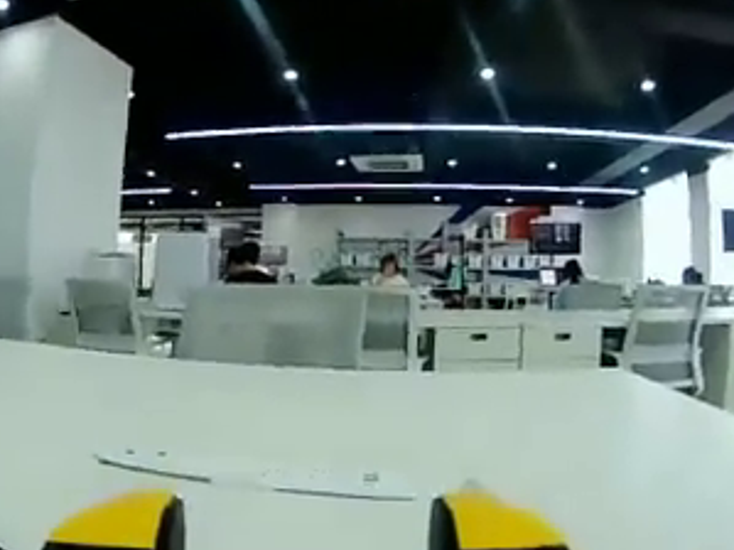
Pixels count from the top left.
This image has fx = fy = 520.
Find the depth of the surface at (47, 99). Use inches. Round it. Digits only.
95
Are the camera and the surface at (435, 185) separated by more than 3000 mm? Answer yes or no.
Yes
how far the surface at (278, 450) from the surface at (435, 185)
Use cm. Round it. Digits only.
448
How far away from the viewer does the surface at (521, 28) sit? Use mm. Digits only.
3269
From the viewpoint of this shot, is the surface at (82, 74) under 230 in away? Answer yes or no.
Yes
